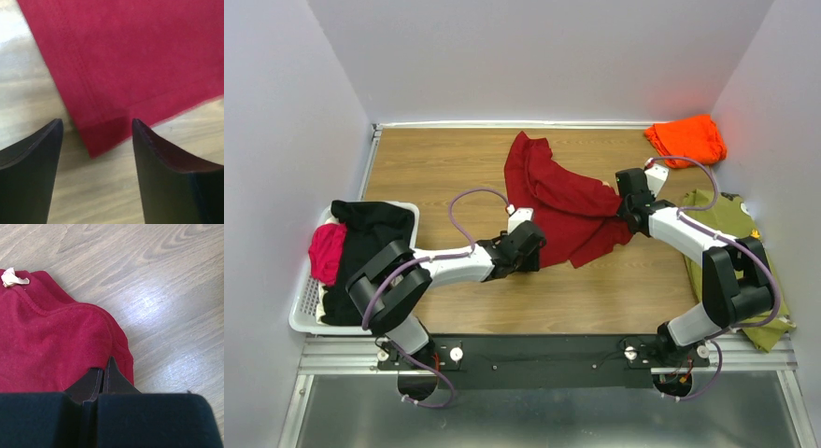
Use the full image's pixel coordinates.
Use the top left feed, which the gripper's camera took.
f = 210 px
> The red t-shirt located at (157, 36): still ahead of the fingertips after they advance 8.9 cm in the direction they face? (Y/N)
N.
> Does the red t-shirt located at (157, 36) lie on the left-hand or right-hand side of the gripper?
Right.
